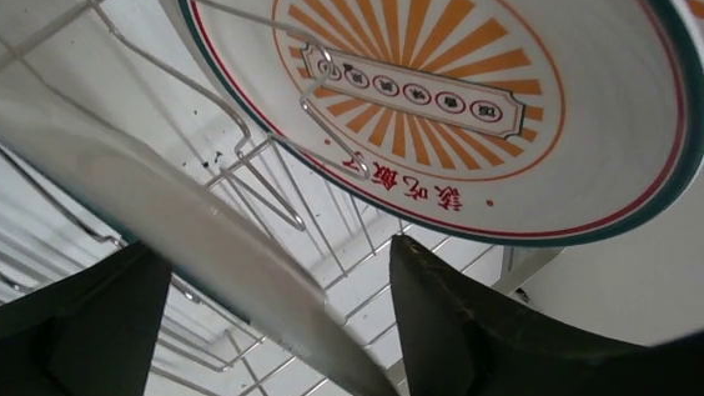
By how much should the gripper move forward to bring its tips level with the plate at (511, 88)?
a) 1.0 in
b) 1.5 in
b
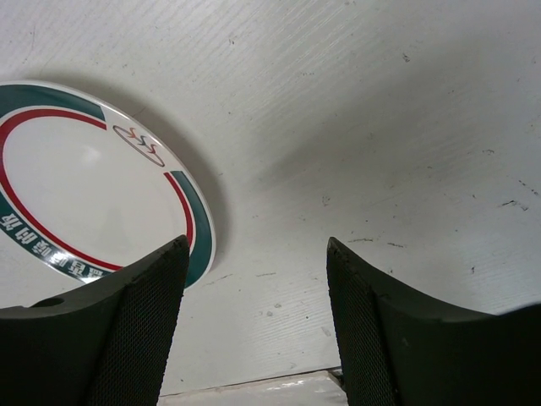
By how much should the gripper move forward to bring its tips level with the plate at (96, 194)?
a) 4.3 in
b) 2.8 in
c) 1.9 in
b
